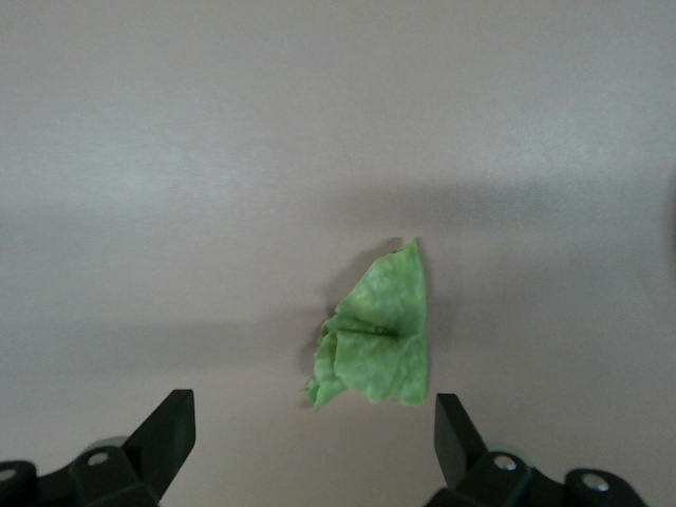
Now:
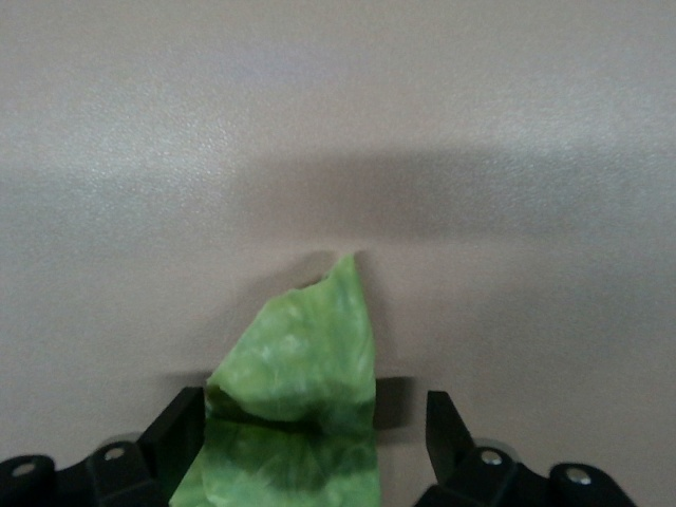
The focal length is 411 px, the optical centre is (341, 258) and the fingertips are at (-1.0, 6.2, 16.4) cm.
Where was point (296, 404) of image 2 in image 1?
[387, 315]
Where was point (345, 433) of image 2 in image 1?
[411, 332]
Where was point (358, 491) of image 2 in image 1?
[416, 366]
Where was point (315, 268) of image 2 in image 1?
[393, 246]
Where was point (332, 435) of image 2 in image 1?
[404, 334]
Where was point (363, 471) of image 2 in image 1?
[419, 354]
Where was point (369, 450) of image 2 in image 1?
[423, 342]
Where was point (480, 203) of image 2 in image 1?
[478, 212]
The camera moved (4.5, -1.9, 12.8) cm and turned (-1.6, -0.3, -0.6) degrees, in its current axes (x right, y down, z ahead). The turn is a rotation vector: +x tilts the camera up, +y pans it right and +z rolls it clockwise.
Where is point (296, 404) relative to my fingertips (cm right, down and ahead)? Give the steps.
Same point in image 1: (387, 315)
Lens distortion: small
Corrected for the turn = (387, 315) rotated by (1.6, 0.3, 0.6) degrees = (388, 304)
Parallax in y = 304 - 404 = -100 px
Pixels from centre = 304 - 258 = 46 px
Depth = (focal length * move down - pixels from centre * move ahead) / parallax = (411 * (-1.9) - 46 * 12.8) / (-100) = (-780.9 - 588.8) / (-100) = -1369.7 / (-100) = 13.7 cm
Right of the camera = (x - centre x) * depth / focal length = (296 - 341) * 13.7 / 411 = -1.5 cm
Down from the camera = (y - centre y) * depth / focal length = (404 - 258) * 13.7 / 411 = 4.9 cm
Offset = (right, down, depth) - fingertips = (-1.5, 4.9, 13.7) - (-1.0, 6.2, 16.4) = (-0.5, -1.3, -2.7) cm
If I closed now, would that point be between the fingertips? maybe
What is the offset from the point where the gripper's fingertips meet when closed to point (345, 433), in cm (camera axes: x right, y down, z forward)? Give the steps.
Same point in image 1: (411, 332)
Lens distortion: small
Corrected for the turn = (411, 332) rotated by (1.6, 0.3, 0.6) degrees = (412, 321)
Parallax in y = 321 - 433 = -112 px
Pixels from centre = 321 - 258 = 63 px
Depth = (focal length * move down - pixels from centre * move ahead) / parallax = (411 * (-1.9) - 63 * 12.8) / (-112) = (-780.9 - 806.4) / (-112) = -1587.3 / (-112) = 14.2 cm
Right of the camera = (x - centre x) * depth / focal length = (345 - 341) * 14.2 / 411 = 0.1 cm
Down from the camera = (y - centre y) * depth / focal length = (433 - 258) * 14.2 / 411 = 6.0 cm
Offset = (right, down, depth) - fingertips = (0.1, 6.0, 14.2) - (-1.0, 6.2, 16.4) = (1.1, -0.2, -2.2) cm
If I closed now, would that point be between the fingertips? yes
